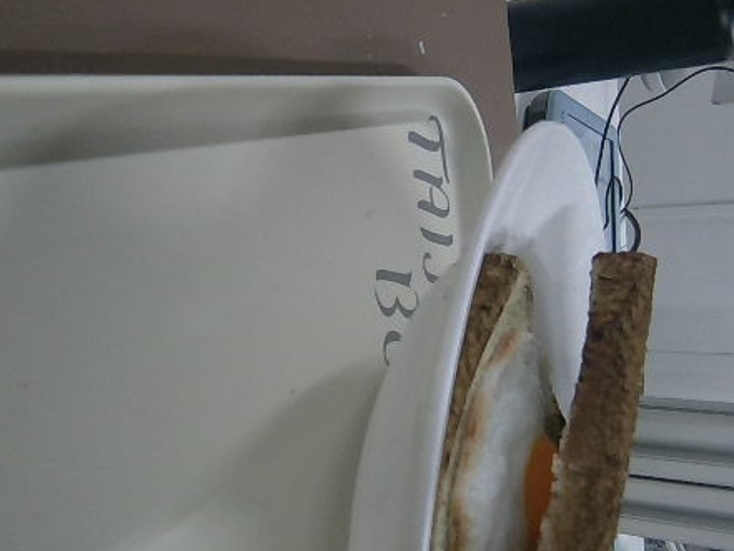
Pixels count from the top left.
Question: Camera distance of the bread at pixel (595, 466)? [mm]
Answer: 172

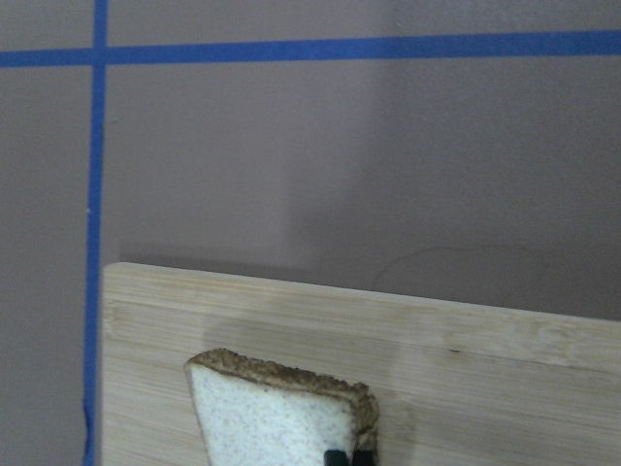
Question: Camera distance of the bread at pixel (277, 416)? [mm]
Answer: 167

